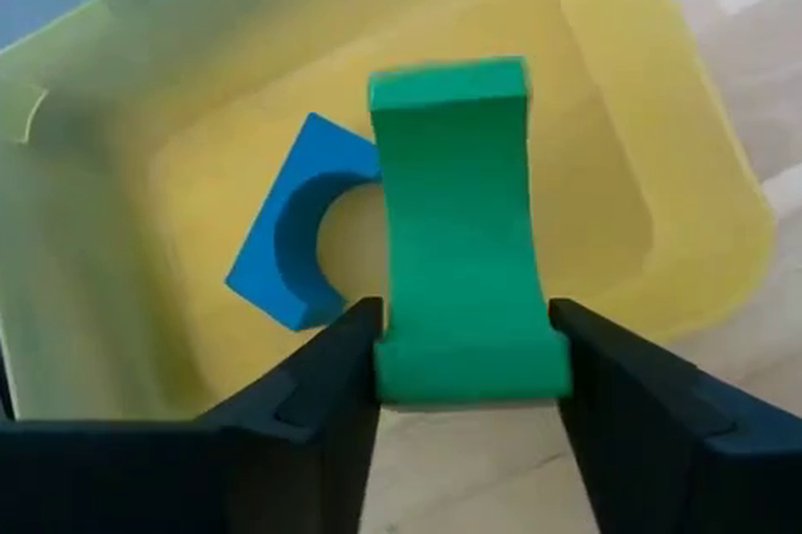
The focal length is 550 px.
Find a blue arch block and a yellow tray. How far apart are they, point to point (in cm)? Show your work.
Blue arch block: at (286, 245), depth ≈ 16.9 cm
Yellow tray: at (653, 143), depth ≈ 17.0 cm
Difference across the image ≈ 11.8 cm
Depth difference = 17.0 - 16.9 = 0.1 cm
Total distance = sqrt(difference across the image^2 + depth difference^2) = sqrt(11.8^2 + 0.1^2) = 11.8 cm
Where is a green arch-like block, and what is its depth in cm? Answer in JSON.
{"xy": [459, 213], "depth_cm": 9.6}
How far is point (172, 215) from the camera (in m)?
0.215
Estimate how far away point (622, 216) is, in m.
0.170
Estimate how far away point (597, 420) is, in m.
0.083
